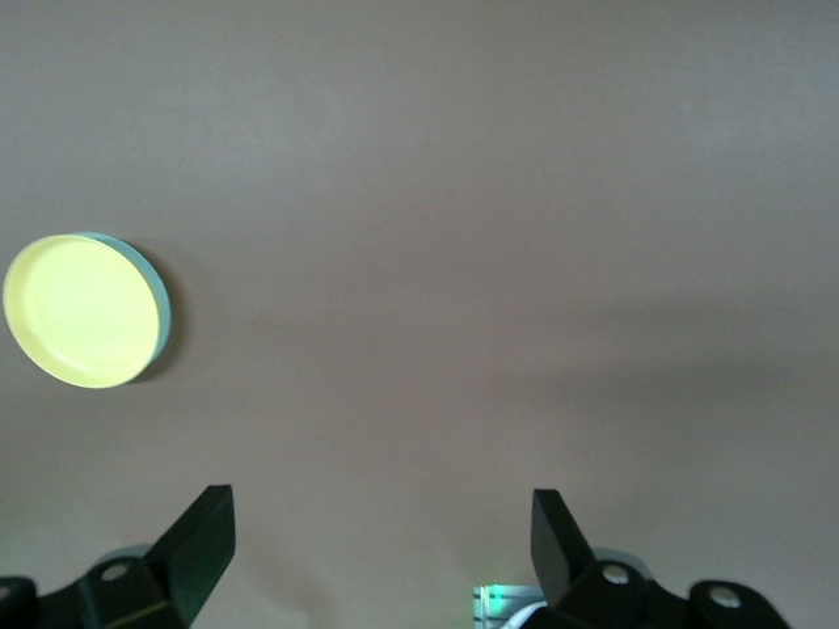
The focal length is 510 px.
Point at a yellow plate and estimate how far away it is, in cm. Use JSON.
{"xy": [80, 307], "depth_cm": 61.8}
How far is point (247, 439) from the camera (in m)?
0.658
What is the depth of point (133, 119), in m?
0.575
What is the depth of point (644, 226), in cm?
56.2
